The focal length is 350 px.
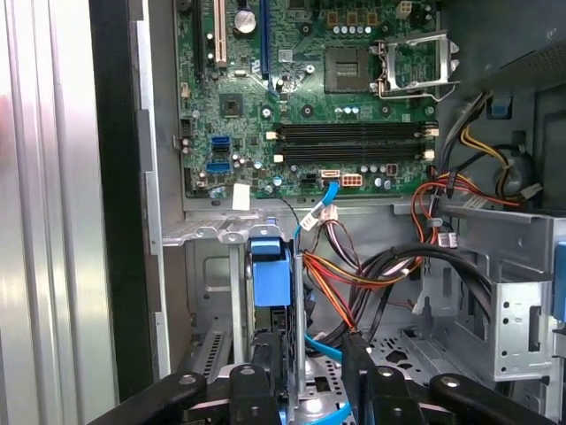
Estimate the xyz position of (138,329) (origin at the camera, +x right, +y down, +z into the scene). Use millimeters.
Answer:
(-78, 61, 188)

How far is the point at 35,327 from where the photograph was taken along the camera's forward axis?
0.362 m

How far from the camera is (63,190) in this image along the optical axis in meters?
0.352

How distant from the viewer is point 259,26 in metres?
0.329

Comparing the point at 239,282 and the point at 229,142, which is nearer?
the point at 239,282

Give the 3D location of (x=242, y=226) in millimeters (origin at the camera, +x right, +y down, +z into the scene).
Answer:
(-27, 6, 233)

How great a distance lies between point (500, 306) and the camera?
20.8 cm

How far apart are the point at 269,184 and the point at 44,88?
24.2cm

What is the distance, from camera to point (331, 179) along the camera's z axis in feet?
1.113

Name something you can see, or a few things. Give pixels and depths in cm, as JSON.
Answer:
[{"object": "disk", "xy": [270, 279], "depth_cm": 20.7}]

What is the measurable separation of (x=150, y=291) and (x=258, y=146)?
190 millimetres

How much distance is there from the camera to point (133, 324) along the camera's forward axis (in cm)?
18.8

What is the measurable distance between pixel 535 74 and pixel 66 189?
438 mm

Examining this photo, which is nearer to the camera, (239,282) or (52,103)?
(239,282)

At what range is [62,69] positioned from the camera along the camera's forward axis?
340mm

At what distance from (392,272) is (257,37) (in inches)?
9.90

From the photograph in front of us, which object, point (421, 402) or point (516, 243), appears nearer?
point (421, 402)

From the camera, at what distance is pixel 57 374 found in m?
0.368
